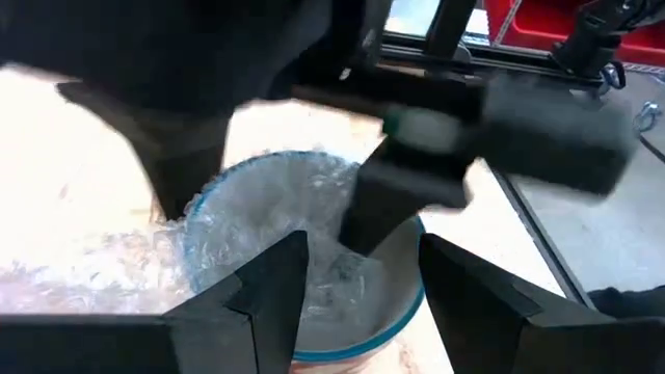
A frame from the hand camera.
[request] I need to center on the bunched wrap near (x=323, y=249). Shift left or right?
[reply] Left
